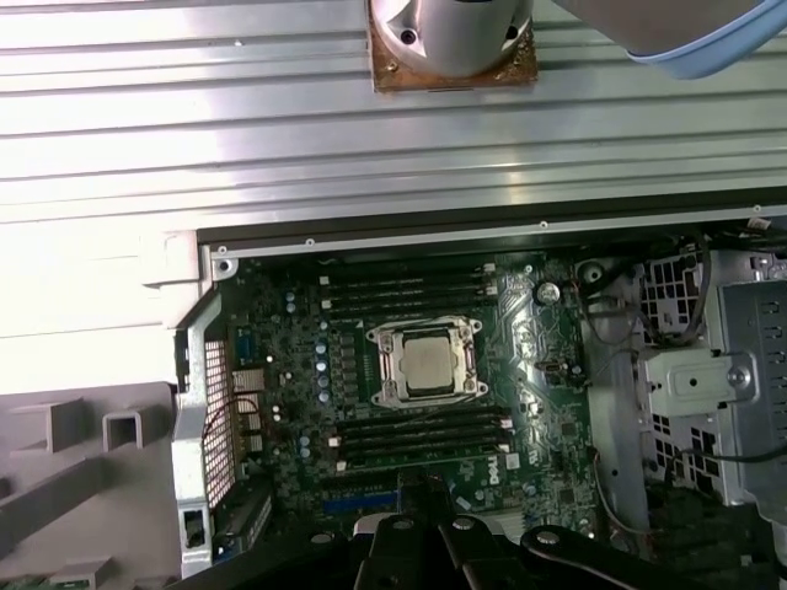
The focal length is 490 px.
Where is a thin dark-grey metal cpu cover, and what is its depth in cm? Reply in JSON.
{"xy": [472, 366], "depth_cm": 42.2}
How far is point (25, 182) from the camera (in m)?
0.430
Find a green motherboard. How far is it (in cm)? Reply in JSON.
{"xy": [515, 369], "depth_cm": 43.0}
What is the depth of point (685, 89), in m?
0.474
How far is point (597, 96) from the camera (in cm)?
46.9
